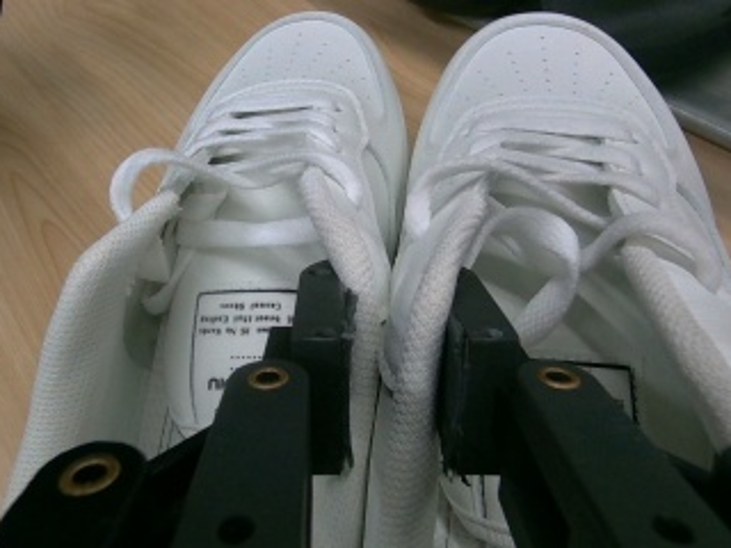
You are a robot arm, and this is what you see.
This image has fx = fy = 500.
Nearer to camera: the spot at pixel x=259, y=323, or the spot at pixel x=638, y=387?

That's the spot at pixel x=638, y=387.

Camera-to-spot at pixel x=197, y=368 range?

Depth: 14.5 cm.

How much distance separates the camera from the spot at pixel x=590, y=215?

Depth: 13.2 cm.

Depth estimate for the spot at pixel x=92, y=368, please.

Close to 10.1 cm.

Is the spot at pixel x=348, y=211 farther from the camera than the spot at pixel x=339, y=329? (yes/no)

yes

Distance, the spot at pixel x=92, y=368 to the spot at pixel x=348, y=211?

Around 7.2 cm, point to point.

